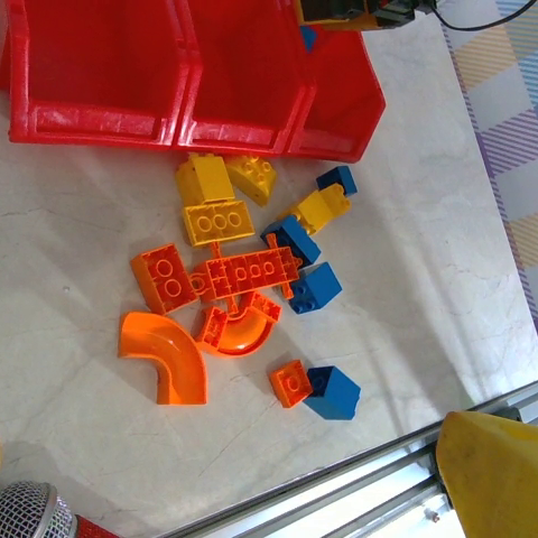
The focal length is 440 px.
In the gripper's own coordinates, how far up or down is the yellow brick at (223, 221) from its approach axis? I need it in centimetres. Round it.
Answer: You'd move 5 cm down.
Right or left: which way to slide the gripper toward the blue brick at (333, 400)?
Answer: Confirmed: right.
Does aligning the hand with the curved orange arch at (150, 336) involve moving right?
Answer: no
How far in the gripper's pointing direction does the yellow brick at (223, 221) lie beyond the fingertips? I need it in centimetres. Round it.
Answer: 28 cm.
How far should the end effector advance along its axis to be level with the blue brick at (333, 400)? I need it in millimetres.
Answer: 220 mm forward.
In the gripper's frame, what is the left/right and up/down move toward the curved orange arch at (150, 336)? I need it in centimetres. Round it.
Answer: You'd move 5 cm left and 11 cm down.
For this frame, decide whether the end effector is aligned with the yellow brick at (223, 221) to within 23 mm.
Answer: no
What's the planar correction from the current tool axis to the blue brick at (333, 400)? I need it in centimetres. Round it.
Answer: Move 10 cm right and 19 cm down.
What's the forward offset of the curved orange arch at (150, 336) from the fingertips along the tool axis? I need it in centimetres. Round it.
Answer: 20 cm in the pointing direction.
